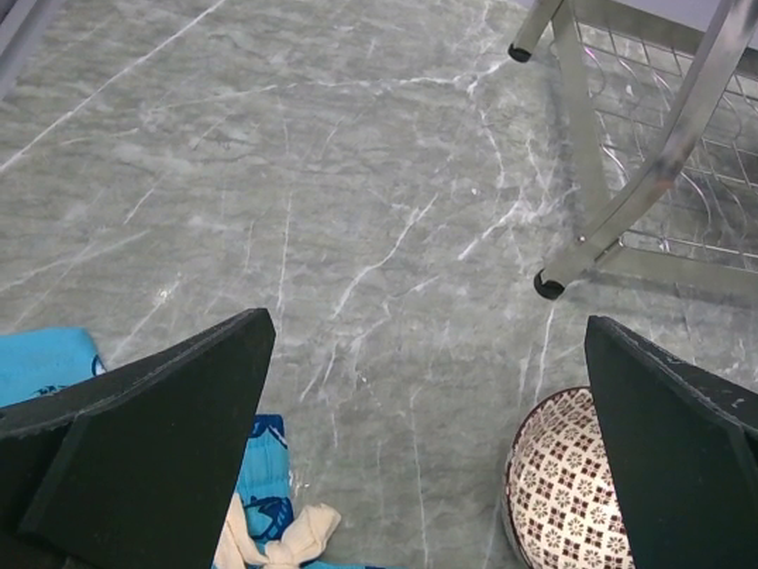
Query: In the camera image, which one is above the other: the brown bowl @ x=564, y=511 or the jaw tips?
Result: the jaw tips
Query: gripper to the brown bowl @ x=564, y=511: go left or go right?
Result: right
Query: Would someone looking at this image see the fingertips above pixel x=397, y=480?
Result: yes
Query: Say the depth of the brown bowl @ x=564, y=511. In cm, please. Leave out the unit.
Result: 32.3
